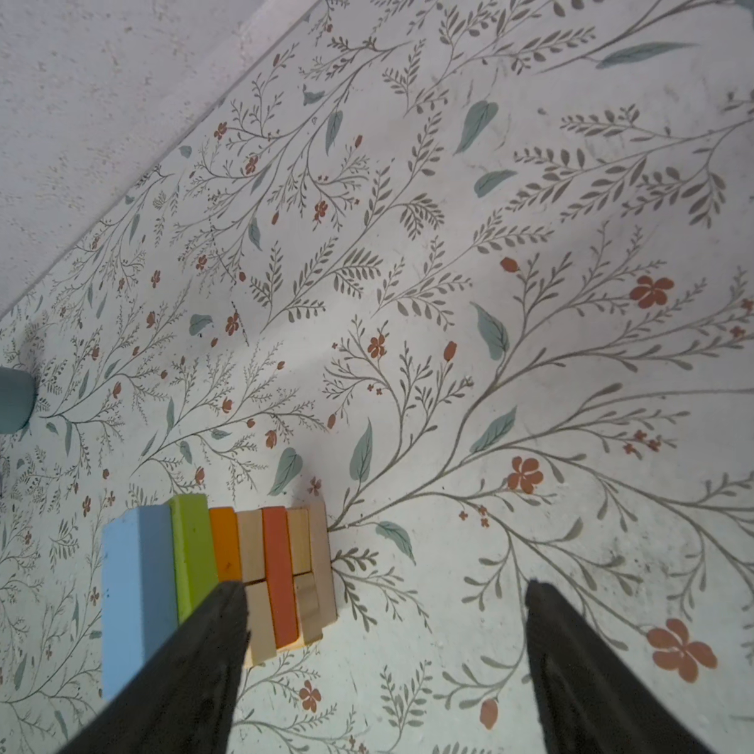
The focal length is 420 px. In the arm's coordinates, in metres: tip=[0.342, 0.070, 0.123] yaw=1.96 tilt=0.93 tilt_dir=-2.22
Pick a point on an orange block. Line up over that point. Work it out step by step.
Orange block: at (279, 574)
Spot straight below the gripper: (526, 556)
Gap right in the picture ≈ -0.110 m
Gap up in the picture ≈ -0.010 m
Picture right, in the arm's axes = (cos(yaw), sin(yaw)) = (cos(1.96), sin(1.96)) = (-0.379, 0.925)
Picture up, in the arm's axes = (-sin(yaw), cos(yaw)) = (-0.925, -0.379)
Move = gap right · picture right + gap up · picture up = -0.110 · (-0.379, 0.925) + (-0.010) · (-0.925, -0.379) = (0.051, -0.098) m
Goal = tip + move = (0.342, 0.070) + (0.051, -0.098) = (0.393, -0.028) m
Length of the move = √(0.051² + (-0.098)²) = 0.110 m
Lined up before the move (within 0.02 m)? 0.110 ≥ 0.02, so no
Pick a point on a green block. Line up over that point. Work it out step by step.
Green block: at (195, 569)
Spot straight below the gripper: (526, 556)
Gap right in the picture ≈ -0.111 m
Gap up in the picture ≈ -0.003 m
Picture right, in the arm's axes = (cos(yaw), sin(yaw)) = (cos(1.96), sin(1.96)) = (-0.379, 0.925)
Picture up, in the arm's axes = (-sin(yaw), cos(yaw)) = (-0.925, -0.379)
Move = gap right · picture right + gap up · picture up = -0.111 · (-0.379, 0.925) + (-0.003) · (-0.925, -0.379) = (0.045, -0.102) m
Goal = tip + move = (0.342, 0.070) + (0.045, -0.102) = (0.387, -0.032) m
Length of the move = √(0.045² + (-0.102)²) = 0.111 m
Lined up before the move (within 0.02 m)? 0.111 ≥ 0.02, so no
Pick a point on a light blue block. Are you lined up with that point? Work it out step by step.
Light blue block: at (136, 538)
Spot straight below the gripper: (526, 556)
Gap right in the picture ≈ -0.121 m
Gap up in the picture ≈ 0.008 m
Picture right, in the arm's axes = (cos(yaw), sin(yaw)) = (cos(1.96), sin(1.96)) = (-0.379, 0.925)
Picture up, in the arm's axes = (-sin(yaw), cos(yaw)) = (-0.925, -0.379)
Move = gap right · picture right + gap up · picture up = -0.121 · (-0.379, 0.925) + 0.008 · (-0.925, -0.379) = (0.038, -0.115) m
Goal = tip + move = (0.342, 0.070) + (0.038, -0.115) = (0.380, -0.045) m
Length of the move = √(0.038² + (-0.115)²) = 0.121 m
Lined up (within 0.02 m)? 0.121 ≥ 0.02, so no
